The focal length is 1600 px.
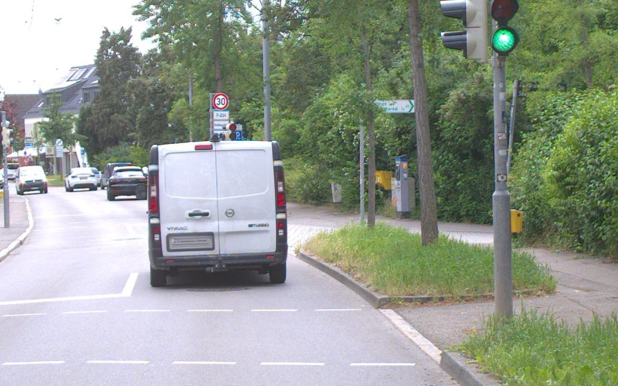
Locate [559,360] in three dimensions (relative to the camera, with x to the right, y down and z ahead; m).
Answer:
(1.67, 1.11, 10.66)

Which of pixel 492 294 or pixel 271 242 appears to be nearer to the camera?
pixel 492 294

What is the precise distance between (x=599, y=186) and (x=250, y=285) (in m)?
6.27

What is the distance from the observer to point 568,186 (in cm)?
2719

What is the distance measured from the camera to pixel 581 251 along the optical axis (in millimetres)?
26782

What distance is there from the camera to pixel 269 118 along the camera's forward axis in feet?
243

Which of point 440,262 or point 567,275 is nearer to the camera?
point 440,262

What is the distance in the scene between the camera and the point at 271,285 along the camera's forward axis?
69.9ft

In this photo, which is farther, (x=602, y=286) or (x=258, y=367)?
(x=602, y=286)

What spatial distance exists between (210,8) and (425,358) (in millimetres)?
42596

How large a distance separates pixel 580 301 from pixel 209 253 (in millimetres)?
5099

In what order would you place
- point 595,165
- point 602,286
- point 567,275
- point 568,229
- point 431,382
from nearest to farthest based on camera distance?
point 431,382
point 602,286
point 567,275
point 595,165
point 568,229

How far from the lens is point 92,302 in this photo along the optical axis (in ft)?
63.9

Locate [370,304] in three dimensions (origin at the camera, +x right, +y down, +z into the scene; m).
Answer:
(0.69, 1.24, 17.87)

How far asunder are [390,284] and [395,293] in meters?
0.65

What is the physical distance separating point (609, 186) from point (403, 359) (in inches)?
451

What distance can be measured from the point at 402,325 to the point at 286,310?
1953 millimetres

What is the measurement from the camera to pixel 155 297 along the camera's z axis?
19.6m

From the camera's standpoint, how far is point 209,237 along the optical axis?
802 inches

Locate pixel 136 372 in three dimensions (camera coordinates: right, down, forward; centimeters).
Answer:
(-132, 137, 1220)

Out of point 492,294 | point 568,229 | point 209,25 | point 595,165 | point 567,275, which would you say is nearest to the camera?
point 492,294

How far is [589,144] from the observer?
82.8 feet

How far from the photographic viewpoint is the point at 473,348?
44.1 feet
